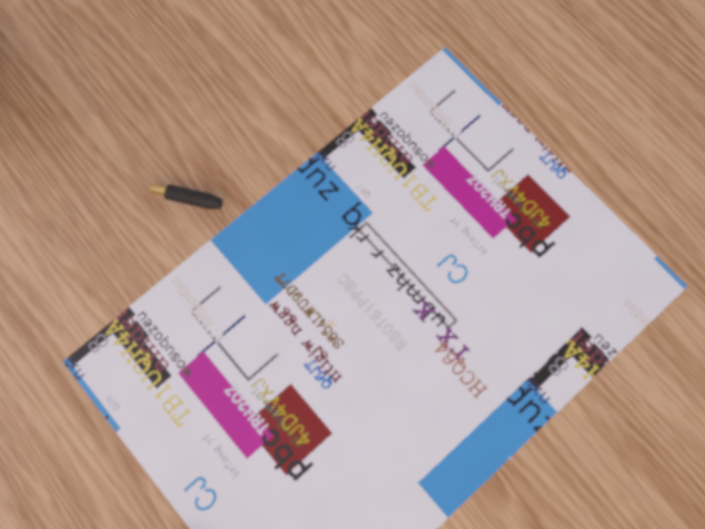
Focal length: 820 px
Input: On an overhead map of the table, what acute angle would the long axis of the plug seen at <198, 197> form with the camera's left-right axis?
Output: 15°
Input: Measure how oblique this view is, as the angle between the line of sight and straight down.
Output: 14°
